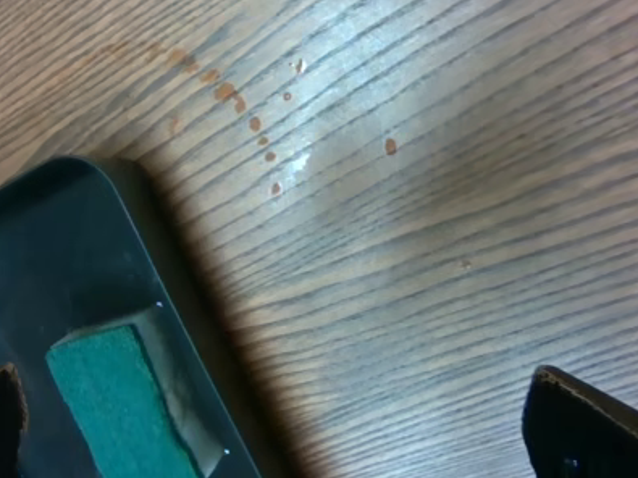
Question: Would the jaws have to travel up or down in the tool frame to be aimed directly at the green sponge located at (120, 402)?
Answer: Down.

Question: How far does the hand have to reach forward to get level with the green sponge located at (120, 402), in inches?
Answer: 4.8 inches.

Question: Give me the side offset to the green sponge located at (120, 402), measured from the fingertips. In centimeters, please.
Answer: 7.6 centimeters left.

